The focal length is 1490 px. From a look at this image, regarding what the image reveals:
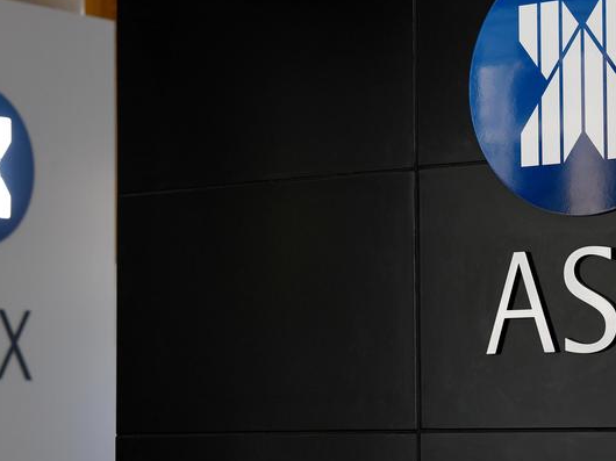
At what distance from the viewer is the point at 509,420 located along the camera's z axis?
383cm

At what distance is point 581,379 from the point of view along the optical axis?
3.72 m

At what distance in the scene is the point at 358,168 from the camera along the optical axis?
4181 mm

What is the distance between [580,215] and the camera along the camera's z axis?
147 inches

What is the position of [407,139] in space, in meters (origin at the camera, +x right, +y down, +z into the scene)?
(0.27, -0.25, 4.09)

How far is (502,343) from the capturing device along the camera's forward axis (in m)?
3.86

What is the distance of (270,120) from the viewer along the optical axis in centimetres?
436

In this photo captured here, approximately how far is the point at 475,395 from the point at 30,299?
3344mm

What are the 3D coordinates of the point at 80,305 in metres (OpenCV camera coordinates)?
(-1.07, 0.35, 7.01)

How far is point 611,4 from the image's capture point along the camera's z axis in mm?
3687

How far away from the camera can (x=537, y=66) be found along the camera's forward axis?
3.80 meters

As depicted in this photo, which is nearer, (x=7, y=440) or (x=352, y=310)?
(x=352, y=310)

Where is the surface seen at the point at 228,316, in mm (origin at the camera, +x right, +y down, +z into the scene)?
(-235, 254, 4401)

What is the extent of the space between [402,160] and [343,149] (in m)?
0.20

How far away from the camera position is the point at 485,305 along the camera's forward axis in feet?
12.8

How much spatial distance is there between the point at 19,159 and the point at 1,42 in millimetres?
544

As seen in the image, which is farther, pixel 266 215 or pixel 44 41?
pixel 44 41

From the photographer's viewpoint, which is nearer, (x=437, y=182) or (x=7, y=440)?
(x=437, y=182)

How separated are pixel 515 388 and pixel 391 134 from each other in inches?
31.4

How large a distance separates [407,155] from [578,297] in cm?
66

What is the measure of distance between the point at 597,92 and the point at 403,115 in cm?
61
